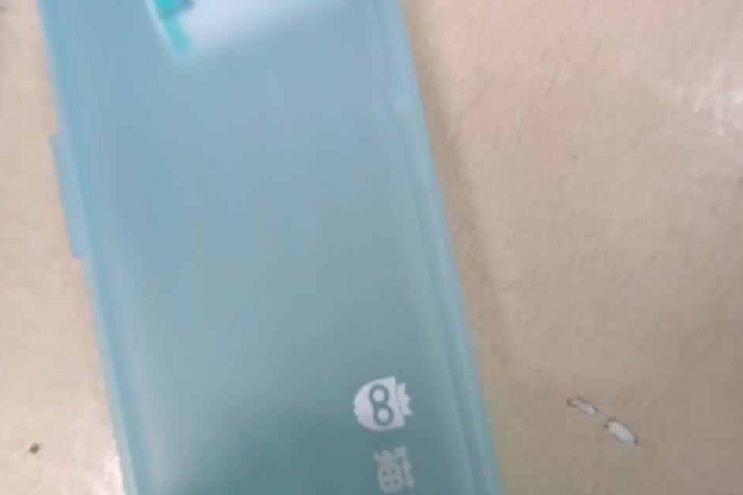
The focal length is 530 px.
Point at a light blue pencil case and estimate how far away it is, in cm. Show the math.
Location: (253, 210)
Edges: (92, 294), (443, 221)
Size in the image = √((443 - 92)² + (294 - 221)²) = 359 px
Actual size ≈ 8.2 cm
Distance from the camera = focal length · actual size / size in the image = 530 · 8.2 / 359 = 12.1 cm
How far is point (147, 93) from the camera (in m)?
0.114
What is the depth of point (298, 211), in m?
0.115
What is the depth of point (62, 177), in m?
0.125
